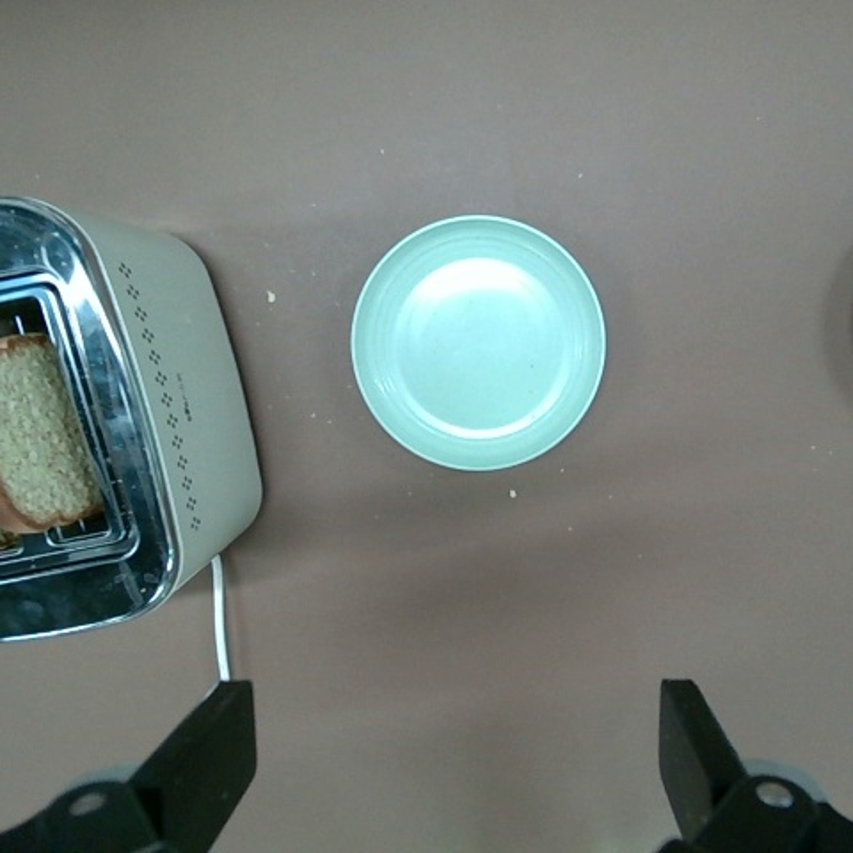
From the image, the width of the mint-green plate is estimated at 7.8 inches.
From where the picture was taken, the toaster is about 15.5 inches away.
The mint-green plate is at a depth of 21.8 inches.
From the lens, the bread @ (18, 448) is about 14.3 inches away.
